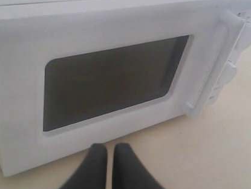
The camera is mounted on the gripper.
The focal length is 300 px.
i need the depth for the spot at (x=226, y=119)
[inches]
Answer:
Close to 24.5 inches.
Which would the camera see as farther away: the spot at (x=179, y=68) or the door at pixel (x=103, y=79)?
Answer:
The spot at (x=179, y=68) is the more distant one.
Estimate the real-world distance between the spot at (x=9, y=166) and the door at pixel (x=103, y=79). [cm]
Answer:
That's roughly 17.4 centimetres.
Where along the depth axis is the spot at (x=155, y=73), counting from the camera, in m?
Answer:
Roughly 0.452 metres.
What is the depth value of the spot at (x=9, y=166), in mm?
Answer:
I'd say 401 millimetres.
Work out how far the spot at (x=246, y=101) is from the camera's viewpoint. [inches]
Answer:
The depth is 26.9 inches.
